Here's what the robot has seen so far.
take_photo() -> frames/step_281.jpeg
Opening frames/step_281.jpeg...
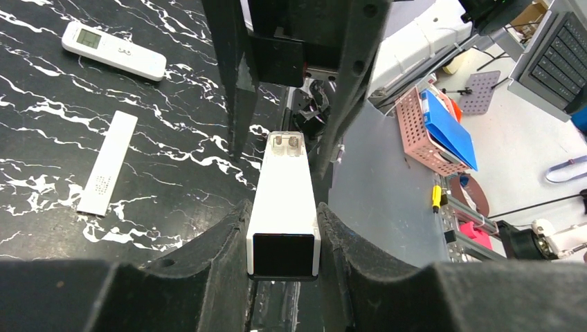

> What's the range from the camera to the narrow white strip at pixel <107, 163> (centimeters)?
~38 cm
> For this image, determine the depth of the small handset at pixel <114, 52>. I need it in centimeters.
~43 cm
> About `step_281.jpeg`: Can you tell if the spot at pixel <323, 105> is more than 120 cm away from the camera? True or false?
false
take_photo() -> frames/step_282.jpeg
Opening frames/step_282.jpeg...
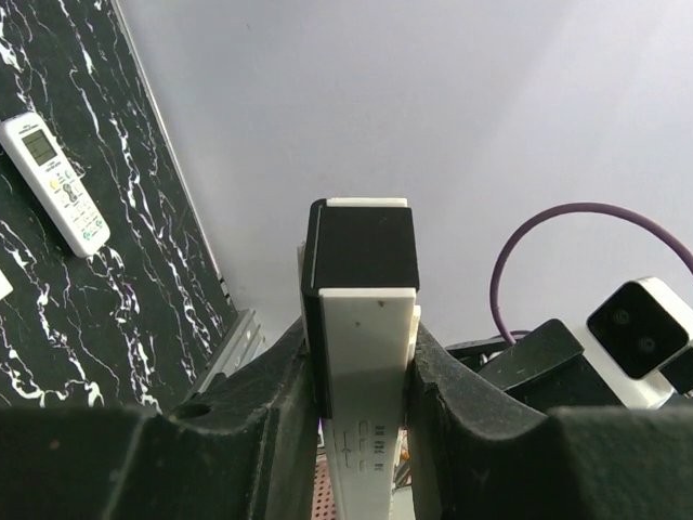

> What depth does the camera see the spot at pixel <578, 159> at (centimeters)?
~72 cm
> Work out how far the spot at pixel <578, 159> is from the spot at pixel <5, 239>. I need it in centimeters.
~73 cm
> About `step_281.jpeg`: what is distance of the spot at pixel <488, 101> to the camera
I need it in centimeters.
~256 cm
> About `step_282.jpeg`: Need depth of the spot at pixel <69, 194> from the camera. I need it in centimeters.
~44 cm
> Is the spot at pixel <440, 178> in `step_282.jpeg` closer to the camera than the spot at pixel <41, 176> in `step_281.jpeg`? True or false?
false
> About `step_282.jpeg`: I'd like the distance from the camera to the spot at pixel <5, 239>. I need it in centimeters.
~39 cm
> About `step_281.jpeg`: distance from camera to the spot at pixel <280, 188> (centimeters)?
~15 cm
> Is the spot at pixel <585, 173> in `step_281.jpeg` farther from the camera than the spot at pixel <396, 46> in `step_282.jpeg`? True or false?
true
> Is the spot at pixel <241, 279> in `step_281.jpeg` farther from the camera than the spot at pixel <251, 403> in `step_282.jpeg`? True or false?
true
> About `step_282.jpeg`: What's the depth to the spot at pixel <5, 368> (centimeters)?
~37 cm
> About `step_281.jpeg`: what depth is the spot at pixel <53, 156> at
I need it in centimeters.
~35 cm
